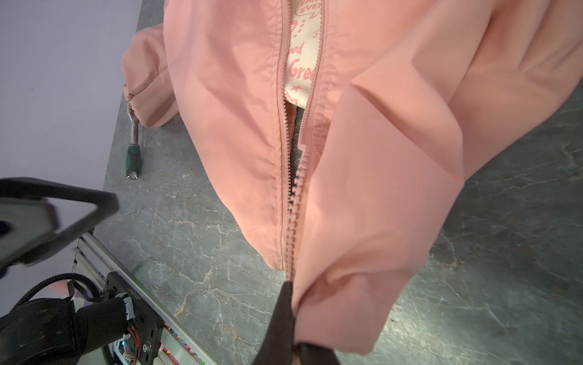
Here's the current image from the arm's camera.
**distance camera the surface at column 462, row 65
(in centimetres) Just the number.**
13.1

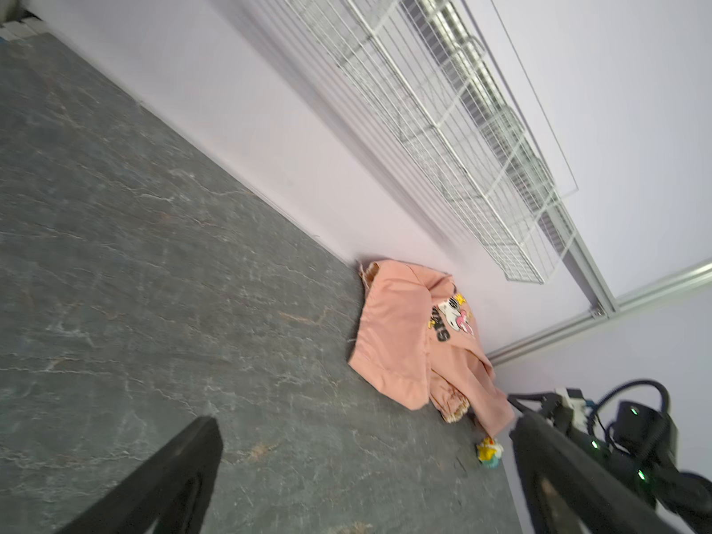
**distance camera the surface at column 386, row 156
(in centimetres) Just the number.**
53.7

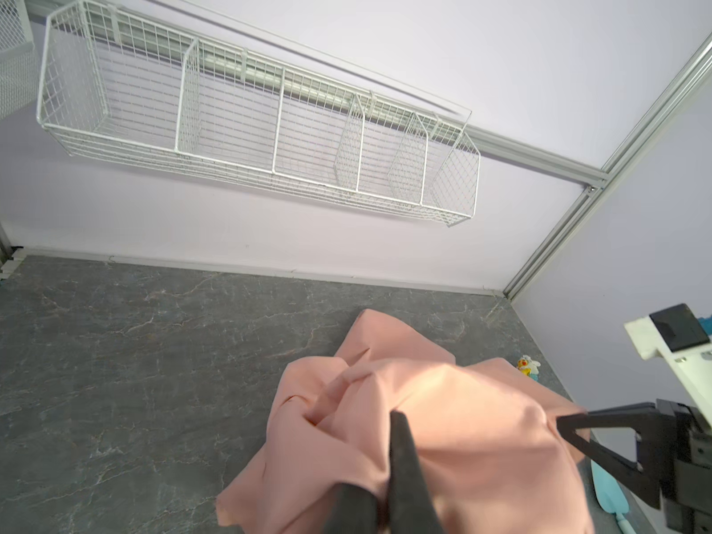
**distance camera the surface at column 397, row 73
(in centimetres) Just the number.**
48.7

